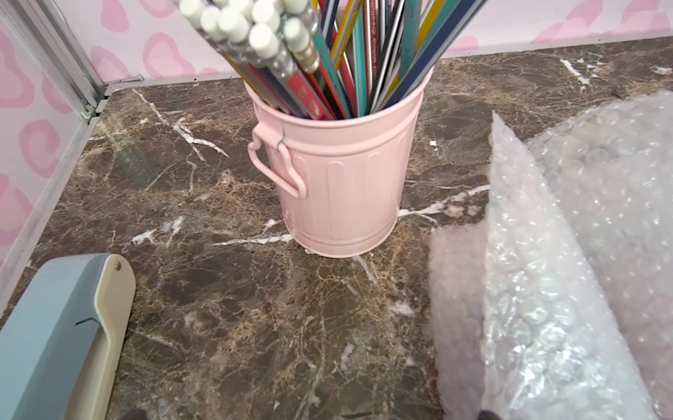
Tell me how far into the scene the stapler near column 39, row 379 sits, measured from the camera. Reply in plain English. 0.146 metres, roughly.
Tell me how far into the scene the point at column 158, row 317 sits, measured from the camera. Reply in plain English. 0.218 metres, roughly.
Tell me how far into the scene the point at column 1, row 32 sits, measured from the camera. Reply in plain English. 0.315 metres, roughly.
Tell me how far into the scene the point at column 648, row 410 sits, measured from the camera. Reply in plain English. 0.131 metres, roughly.
